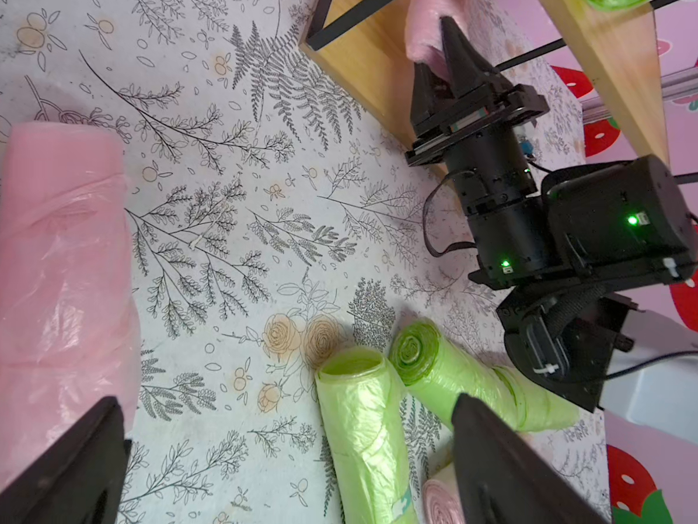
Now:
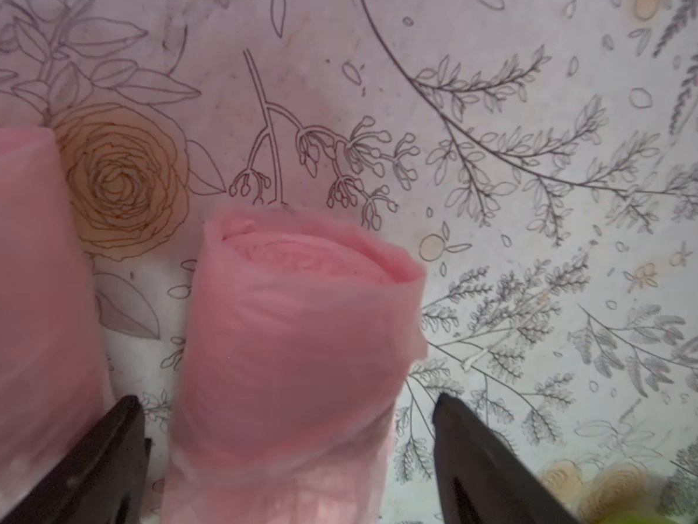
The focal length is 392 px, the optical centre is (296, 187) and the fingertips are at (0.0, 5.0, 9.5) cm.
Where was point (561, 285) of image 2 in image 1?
[231, 196]
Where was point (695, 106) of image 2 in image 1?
[262, 110]
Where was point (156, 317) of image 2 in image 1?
out of view
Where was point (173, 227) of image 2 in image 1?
out of view
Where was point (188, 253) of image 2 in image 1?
out of view
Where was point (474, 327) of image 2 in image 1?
[189, 221]
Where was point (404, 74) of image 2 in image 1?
[112, 90]
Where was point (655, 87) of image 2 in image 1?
[239, 101]
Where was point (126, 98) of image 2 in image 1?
out of view
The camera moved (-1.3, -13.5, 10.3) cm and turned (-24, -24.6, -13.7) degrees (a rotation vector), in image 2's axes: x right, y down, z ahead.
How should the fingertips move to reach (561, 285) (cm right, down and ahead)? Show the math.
Same point in image 1: (231, 196)
Lens distortion: small
With the camera's turn undone = (231, 196) rotated by (24, 24.6, 13.7) degrees = (427, 24)
Shift in y = 24 − 285 = -261 px
Pixels from centre = 24 − 187 = -163 px
Depth = (focal length × move down − pixels from centre × move ahead) / shift = (392 × (-13.5) − (-163) × 10.3) / (-261) = (-5292 − (-1678.9)) / (-261) = -3613.1 / (-261) = 13.8 cm
Right of the camera ≈ 9.4 cm
Down from the camera ≈ 3.2 cm
From the fingertips = (right, down, depth) − fingertips = (9.4, 3.2, 13.8) − (0.0, 5.0, 9.5) = (9.4, -1.8, 4.3) cm
Is that point where the fingertips would close? no
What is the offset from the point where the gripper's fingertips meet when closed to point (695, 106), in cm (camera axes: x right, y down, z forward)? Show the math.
Same point in image 1: (262, 110)
Lens distortion: small
With the camera's turn undone = (262, 110) rotated by (24, 24.6, 13.7) degrees = (499, -89)
Shift in x = 499 − 695 = -196 px
Pixels from centre = 499 − 296 = 203 px
Depth = (focal length × move right − pixels from centre × move ahead) / shift = (392 × (-1.3) − 203 × 10.3) / (-196) = (-509.6 − 2090.9) / (-196) = -2600.5 / (-196) = 13.3 cm
Right of the camera ≈ 13.6 cm
Down from the camera ≈ -2.6 cm
From the fingertips = (right, down, depth) − fingertips = (13.6, -2.6, 13.3) − (0.0, 5.0, 9.5) = (13.6, -7.6, 3.8) cm
Is that point where the fingertips would close? no
